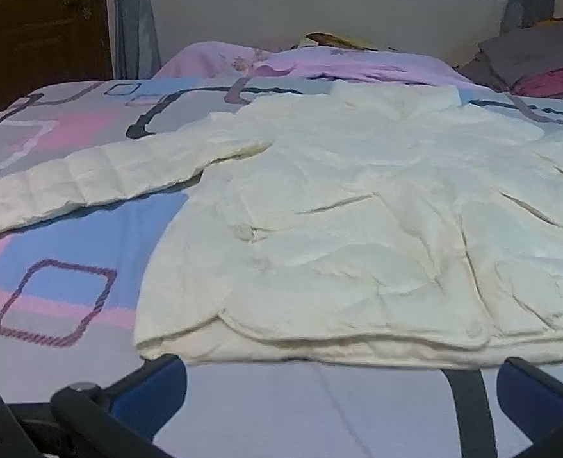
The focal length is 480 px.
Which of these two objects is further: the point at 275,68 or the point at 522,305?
the point at 275,68

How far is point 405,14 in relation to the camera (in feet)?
6.677

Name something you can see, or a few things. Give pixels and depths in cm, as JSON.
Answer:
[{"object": "cream jacket", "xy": [407, 235], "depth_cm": 45.1}]

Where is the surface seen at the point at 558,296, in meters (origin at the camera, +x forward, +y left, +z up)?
(0.343, -0.229, -0.055)

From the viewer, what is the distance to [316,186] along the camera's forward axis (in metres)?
0.531

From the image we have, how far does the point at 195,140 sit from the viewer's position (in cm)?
65.0

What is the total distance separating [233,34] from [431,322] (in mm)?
2089

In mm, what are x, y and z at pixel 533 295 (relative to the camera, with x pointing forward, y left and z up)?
(344, -204, -54)

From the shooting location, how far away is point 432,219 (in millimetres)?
448

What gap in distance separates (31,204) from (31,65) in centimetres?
217.5

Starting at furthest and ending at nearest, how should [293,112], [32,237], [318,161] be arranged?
[293,112], [318,161], [32,237]

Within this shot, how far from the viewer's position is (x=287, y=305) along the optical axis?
36.2 cm

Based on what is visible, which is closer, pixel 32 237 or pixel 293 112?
pixel 32 237

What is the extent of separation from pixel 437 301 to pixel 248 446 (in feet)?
0.605

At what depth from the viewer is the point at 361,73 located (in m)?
1.079

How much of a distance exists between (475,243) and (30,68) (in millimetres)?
2547

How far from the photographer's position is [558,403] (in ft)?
0.309

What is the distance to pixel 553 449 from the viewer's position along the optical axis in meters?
0.065
